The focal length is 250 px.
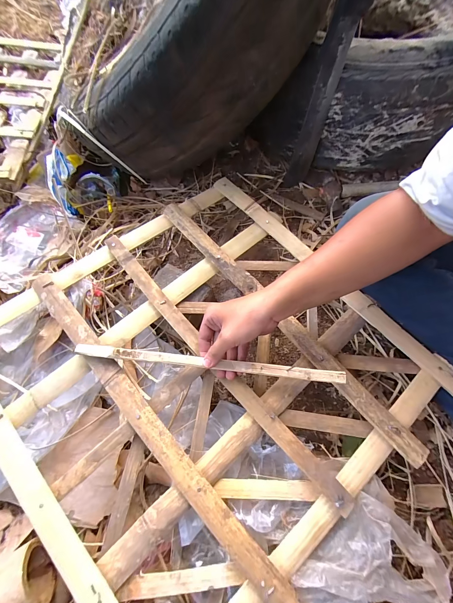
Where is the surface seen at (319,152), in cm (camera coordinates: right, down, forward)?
(18.6, -29.8, 50.6)

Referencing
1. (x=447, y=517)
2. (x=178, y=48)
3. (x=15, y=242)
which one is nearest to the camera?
(x=178, y=48)

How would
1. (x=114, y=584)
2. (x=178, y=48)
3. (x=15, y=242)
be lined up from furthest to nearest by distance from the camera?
(x=15, y=242), (x=178, y=48), (x=114, y=584)

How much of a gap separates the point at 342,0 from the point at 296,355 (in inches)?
19.42

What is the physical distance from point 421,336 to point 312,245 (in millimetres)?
232

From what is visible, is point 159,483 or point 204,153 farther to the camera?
point 204,153

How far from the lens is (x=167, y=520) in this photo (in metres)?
0.296

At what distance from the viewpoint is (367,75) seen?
400 mm

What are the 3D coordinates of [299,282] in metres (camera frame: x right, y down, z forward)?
(0.085, -0.022, 0.293)

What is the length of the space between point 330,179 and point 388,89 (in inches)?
6.48

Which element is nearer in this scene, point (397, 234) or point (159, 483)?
point (397, 234)

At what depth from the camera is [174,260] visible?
1.689ft

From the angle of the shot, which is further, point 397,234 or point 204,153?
point 204,153

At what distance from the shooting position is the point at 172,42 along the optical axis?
31.3 cm

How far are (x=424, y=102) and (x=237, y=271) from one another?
1.344 ft

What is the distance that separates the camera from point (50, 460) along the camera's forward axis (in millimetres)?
395

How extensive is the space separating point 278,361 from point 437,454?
26.2 centimetres

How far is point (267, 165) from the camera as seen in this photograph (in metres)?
0.579

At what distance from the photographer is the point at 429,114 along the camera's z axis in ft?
1.401

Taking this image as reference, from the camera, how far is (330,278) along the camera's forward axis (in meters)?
0.299

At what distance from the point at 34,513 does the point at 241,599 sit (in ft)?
0.828

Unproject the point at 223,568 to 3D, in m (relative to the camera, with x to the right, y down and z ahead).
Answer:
(-0.003, 0.311, 0.294)

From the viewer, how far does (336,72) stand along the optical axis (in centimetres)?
40.3
